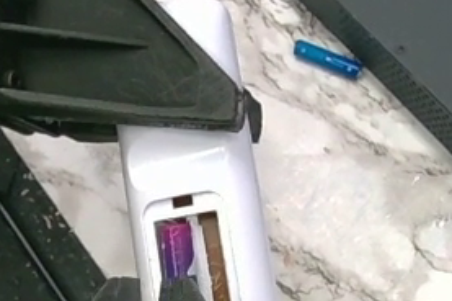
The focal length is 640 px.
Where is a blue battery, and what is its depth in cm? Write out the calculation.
Location: (309, 51)
Endpoints: (294, 45), (359, 72)
Apparent size = sqrt((359 - 294)^2 + (72 - 45)^2) = 70 px
Actual size: about 4.3 cm
Distance = focal length * actual size / apparent size = 640 * 4.3 / 70 = 39.3 cm
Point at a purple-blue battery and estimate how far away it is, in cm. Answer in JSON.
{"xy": [175, 234], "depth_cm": 20.5}
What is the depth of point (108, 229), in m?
0.398
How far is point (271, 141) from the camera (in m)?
0.387
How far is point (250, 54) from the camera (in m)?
0.409
